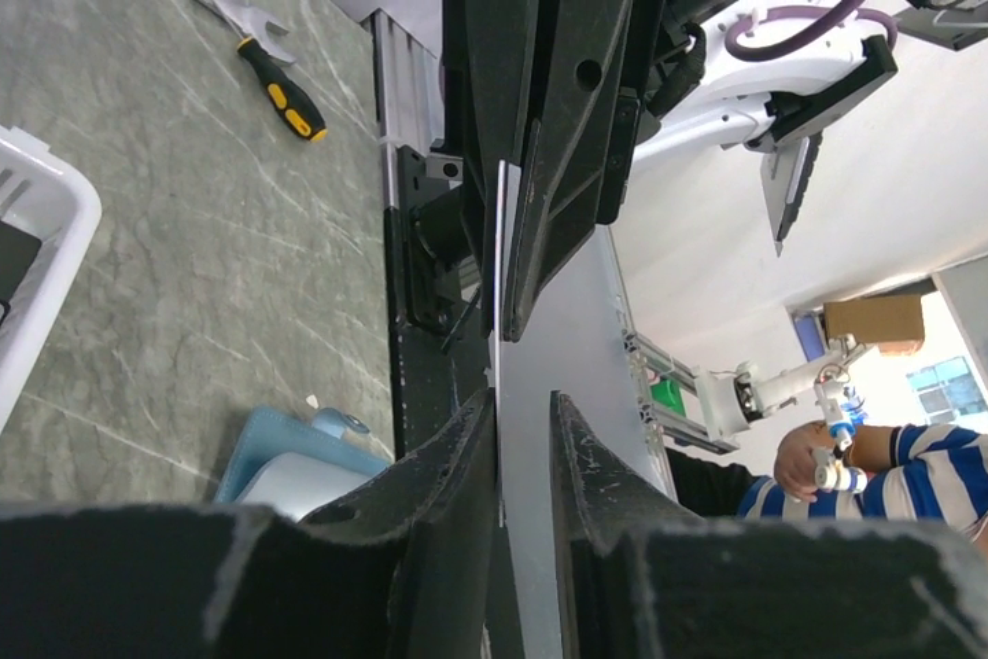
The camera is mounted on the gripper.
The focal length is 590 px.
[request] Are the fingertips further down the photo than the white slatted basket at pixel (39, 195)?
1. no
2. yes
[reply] 2.
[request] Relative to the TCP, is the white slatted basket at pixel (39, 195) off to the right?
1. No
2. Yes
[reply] 1.
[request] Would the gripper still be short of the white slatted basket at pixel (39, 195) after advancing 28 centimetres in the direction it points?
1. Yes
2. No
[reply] 2.
